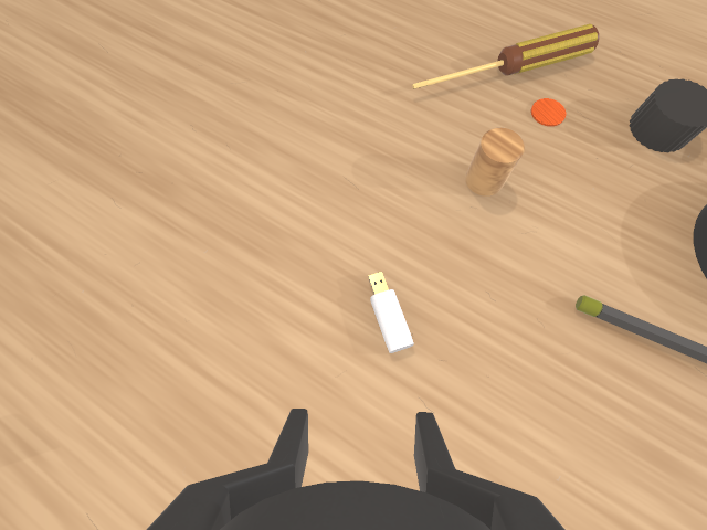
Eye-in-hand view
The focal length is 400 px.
Tell me how far it is between the coin at [548, 112] and the pencil at [642, 328]. (in cm) Round it.
=> Straight line: 15 centimetres.
camera to the plug at [389, 315] longer than camera to the coin at [548, 112]? Reply YES or NO.
=> NO
what depth is the cap at [671, 116] at
(in cm) Round it.
=> 24 centimetres, roughly.
How far is the screwdriver at [535, 53] from me, looking through this camera (cm)? Round it.
=> Somewhere near 27 centimetres.
